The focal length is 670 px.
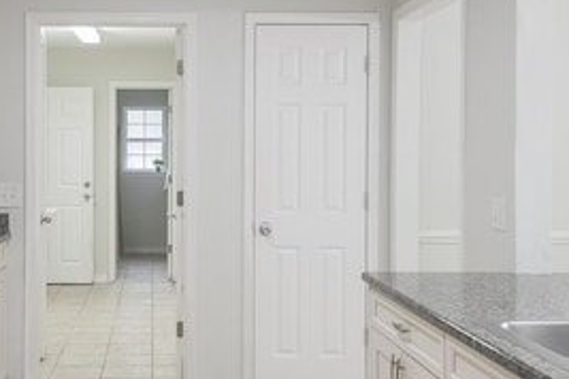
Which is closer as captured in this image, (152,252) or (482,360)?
(482,360)

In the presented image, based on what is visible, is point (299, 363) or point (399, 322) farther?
point (299, 363)

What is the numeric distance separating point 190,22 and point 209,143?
69 centimetres

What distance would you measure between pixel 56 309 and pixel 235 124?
9.55 ft

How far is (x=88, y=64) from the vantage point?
684 cm

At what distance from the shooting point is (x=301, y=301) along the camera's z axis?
3.89 m

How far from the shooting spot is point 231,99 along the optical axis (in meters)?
3.74

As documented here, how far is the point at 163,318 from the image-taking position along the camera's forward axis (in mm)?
5496

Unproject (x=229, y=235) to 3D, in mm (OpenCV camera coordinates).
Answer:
(-324, 254, 3783)

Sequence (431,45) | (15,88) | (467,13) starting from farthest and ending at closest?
(431,45), (15,88), (467,13)

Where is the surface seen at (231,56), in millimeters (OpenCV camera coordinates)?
(-307, -747, 3719)

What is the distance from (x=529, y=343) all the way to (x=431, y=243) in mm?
2556

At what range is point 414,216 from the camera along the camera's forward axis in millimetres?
3928

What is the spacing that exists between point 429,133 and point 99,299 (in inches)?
138

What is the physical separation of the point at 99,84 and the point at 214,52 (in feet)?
11.6

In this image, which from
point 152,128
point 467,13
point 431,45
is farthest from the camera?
point 152,128

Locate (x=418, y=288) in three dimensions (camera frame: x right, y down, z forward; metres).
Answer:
(0.40, 0.31, 2.22)

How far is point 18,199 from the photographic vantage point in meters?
3.53

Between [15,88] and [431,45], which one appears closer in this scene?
[15,88]

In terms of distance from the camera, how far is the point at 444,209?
165 inches

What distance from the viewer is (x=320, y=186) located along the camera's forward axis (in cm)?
388

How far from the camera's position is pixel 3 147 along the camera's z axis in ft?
11.5

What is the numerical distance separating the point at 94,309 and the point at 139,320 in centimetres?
56
